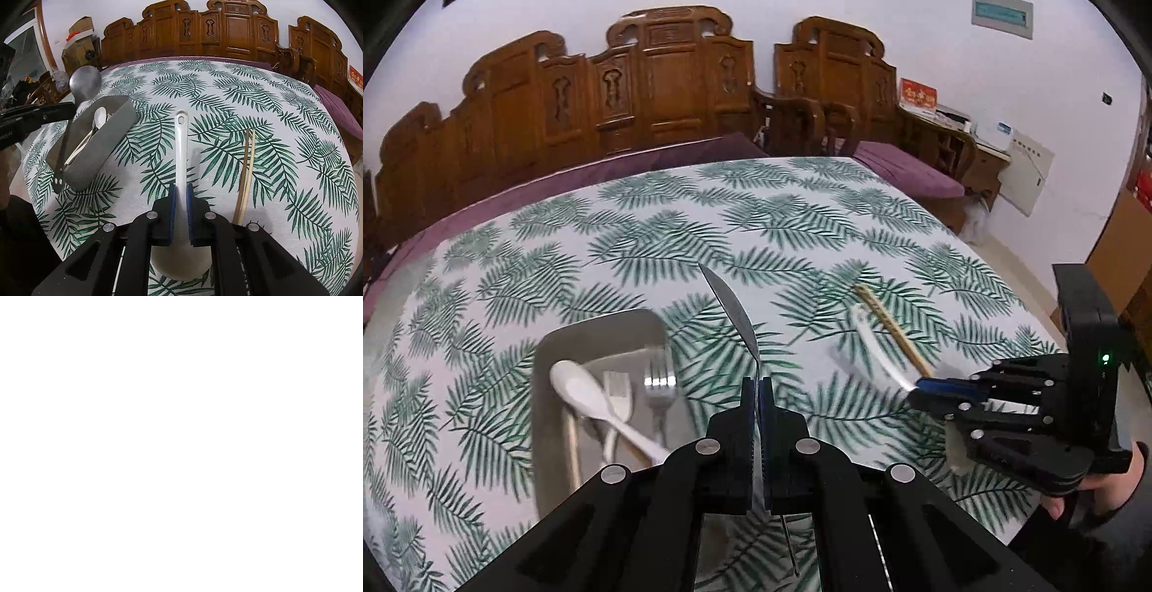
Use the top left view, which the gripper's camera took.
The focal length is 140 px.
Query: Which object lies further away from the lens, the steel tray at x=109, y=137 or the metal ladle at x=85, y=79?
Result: the steel tray
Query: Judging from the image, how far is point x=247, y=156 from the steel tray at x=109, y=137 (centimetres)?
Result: Straight line: 23.0 cm.
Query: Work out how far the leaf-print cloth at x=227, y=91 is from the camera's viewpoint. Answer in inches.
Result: I'd estimate 12.8 in.
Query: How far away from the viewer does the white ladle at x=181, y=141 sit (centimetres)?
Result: Somewhere near 14.8 cm.
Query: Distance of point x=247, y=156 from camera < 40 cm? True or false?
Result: true
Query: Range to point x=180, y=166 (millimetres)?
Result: Looks like 140 mm.
